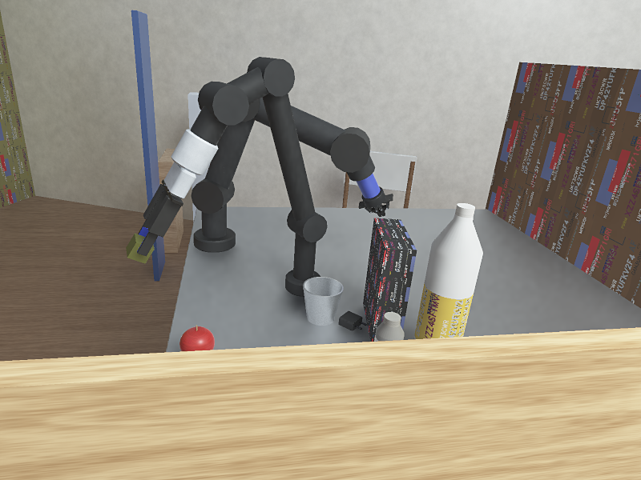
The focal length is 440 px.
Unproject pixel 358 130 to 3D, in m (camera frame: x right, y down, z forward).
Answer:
(0.089, -0.256, 1.033)

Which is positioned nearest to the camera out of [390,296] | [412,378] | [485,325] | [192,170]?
[412,378]

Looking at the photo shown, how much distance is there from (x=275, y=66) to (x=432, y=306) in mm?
513

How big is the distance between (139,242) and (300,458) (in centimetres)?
62.7

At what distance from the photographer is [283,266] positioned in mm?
1177

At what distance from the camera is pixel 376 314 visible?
855 millimetres

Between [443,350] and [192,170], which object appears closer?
[443,350]

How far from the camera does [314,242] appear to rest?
101.1cm

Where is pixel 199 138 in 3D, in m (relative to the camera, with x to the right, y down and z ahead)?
(-0.204, -0.172, 0.747)

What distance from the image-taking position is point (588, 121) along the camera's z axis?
126.5 cm

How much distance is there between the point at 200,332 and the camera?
2.588 ft

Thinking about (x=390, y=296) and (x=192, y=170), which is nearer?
(x=192, y=170)

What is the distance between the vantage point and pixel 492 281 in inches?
46.64

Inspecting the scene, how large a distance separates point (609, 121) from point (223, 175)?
104.9 cm

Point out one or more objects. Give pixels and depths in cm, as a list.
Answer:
- box (388, 272): 81.9 cm
- charger (351, 321): 92.1 cm
- cup (322, 305): 90.3 cm
- cube (135, 247): 78.9 cm

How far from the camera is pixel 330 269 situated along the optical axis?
1.180m

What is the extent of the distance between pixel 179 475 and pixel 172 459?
13 millimetres

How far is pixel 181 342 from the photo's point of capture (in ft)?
2.569
